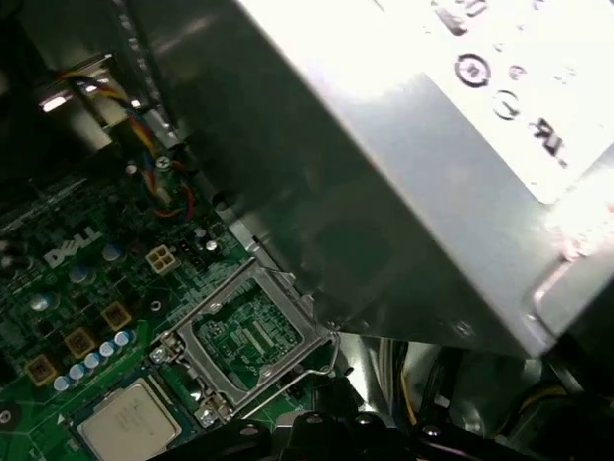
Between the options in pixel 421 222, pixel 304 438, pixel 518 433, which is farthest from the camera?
pixel 518 433

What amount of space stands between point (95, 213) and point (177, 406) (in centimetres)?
10.0

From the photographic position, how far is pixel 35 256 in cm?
18.2

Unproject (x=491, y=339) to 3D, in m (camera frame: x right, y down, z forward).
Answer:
(0.031, 0.018, 0.066)

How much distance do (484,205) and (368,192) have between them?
0.062 feet

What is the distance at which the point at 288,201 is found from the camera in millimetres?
115

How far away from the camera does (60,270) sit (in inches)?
7.19

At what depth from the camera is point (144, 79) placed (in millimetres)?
174

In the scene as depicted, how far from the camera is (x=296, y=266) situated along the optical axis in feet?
0.559

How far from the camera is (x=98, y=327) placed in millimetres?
179

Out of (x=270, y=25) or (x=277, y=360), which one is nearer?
(x=270, y=25)

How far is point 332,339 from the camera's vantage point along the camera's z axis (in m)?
0.202

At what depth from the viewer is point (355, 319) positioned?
0.141 metres

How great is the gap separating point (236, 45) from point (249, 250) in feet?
0.450

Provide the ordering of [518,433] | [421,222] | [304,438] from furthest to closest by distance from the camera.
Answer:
[518,433] > [304,438] > [421,222]

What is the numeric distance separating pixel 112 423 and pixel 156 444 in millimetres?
21

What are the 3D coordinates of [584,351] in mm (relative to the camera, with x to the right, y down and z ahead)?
(148, 64, 205)

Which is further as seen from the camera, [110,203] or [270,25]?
[110,203]

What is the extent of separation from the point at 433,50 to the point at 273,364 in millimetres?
159

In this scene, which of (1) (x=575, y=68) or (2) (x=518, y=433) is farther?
(2) (x=518, y=433)

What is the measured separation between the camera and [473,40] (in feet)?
0.228

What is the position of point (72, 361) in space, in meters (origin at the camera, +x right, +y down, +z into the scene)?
(-0.105, 0.058, 0.173)

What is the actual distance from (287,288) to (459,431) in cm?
10.3
